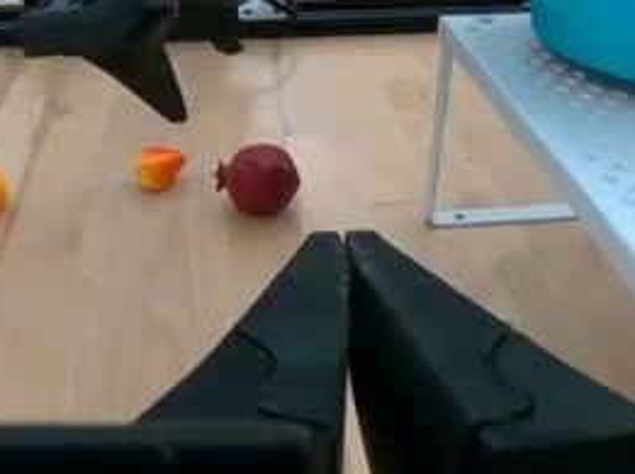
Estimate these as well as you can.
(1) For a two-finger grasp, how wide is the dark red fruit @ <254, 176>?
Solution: For the dark red fruit @ <254, 176>, the width is 4.7 centimetres.
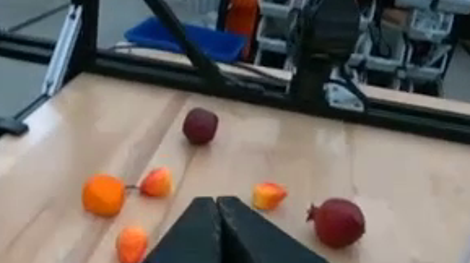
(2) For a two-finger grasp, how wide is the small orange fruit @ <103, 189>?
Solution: For the small orange fruit @ <103, 189>, the width is 4.0 centimetres.
